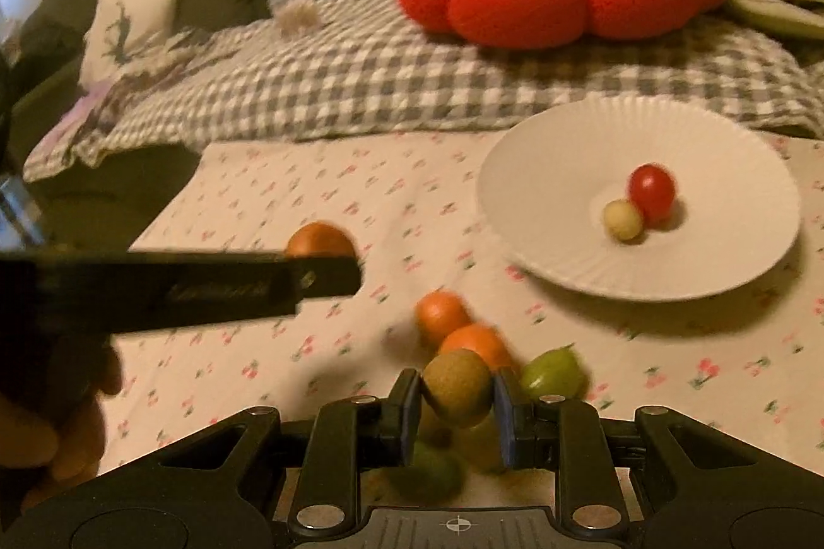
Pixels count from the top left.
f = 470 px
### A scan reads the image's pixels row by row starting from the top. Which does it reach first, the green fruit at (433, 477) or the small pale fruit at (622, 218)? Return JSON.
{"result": "the small pale fruit"}

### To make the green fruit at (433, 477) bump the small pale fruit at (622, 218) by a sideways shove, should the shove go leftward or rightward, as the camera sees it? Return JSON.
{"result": "rightward"}

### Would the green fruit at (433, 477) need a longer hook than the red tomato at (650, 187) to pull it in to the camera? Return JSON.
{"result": "no"}

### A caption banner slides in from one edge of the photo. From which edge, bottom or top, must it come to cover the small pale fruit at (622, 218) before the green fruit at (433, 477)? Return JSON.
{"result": "top"}

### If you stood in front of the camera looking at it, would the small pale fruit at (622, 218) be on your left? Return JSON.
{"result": "yes"}

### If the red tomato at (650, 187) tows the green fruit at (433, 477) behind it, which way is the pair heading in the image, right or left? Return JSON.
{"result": "right"}

